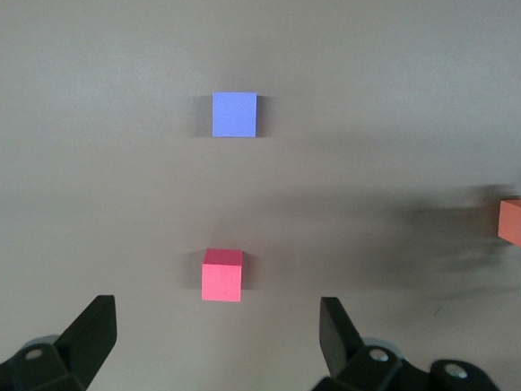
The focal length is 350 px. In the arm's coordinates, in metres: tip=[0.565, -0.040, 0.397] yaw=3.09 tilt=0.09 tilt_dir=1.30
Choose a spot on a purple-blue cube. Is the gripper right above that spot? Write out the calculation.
Purple-blue cube: pixel (233, 108)
Where the gripper would land: (238, 179)
Offset right in the picture ≈ -0.003 m
Offset up in the picture ≈ 0.111 m
Picture right, in the arm's axes = (cos(yaw), sin(yaw)) = (cos(3.09), sin(3.09)) = (-0.999, 0.052)
Picture up, in the arm's axes = (-sin(yaw), cos(yaw)) = (-0.052, -0.999)
Move = offset right × picture right + offset up × picture up = -0.003 × (-0.999, 0.052) + 0.111 × (-0.052, -0.999) = (-0.003, -0.111) m
Target = tip + move = (0.565, -0.040) + (-0.003, -0.111) = (0.562, -0.151) m
Length of the move = √((-0.003)² + (-0.111)²) = 0.111 m
Lined up (within 0.02 m)? 0.111 ≥ 0.02, so no
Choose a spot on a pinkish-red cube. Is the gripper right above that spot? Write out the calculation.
Pinkish-red cube: pixel (221, 263)
Where the gripper would land: (238, 179)
Offset right in the picture ≈ -0.027 m
Offset up in the picture ≈ -0.125 m
Picture right, in the arm's axes = (cos(yaw), sin(yaw)) = (cos(3.09), sin(3.09)) = (-0.999, 0.052)
Picture up, in the arm's axes = (-sin(yaw), cos(yaw)) = (-0.052, -0.999)
Move = offset right × picture right + offset up × picture up = -0.027 × (-0.999, 0.052) + (-0.125) × (-0.052, -0.999) = (0.033, 0.123) m
Target = tip + move = (0.565, -0.040) + (0.033, 0.123) = (0.598, 0.083) m
Length of the move = √(0.033² + 0.123²) = 0.127 m
Lined up (within 0.02 m)? 0.127 ≥ 0.02, so no
